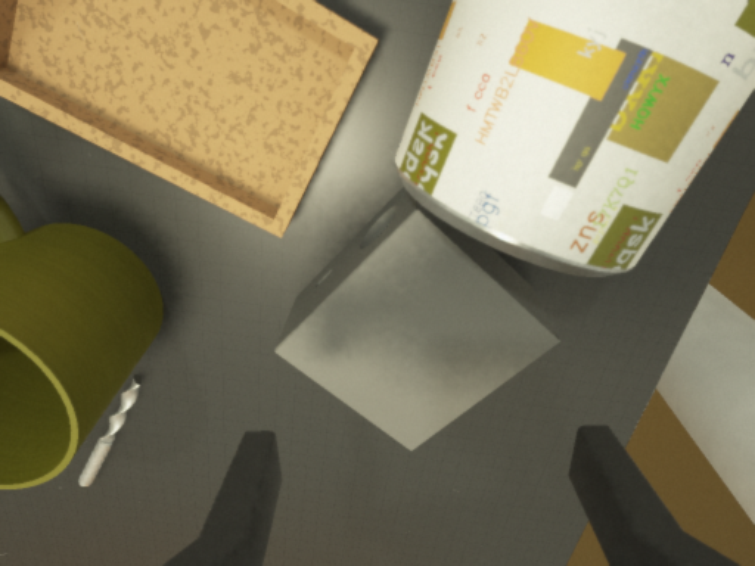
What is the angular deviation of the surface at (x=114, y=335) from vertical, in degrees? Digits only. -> 3
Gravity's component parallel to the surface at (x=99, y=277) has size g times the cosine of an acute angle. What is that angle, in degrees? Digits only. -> 4
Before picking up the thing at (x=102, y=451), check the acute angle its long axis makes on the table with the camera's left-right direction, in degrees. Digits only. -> 57
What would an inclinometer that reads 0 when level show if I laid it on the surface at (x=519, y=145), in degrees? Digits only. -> 23
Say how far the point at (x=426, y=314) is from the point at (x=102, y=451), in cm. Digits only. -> 18.9
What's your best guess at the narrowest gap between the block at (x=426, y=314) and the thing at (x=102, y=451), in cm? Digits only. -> 8.7
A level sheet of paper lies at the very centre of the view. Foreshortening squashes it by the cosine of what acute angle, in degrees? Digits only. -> 27
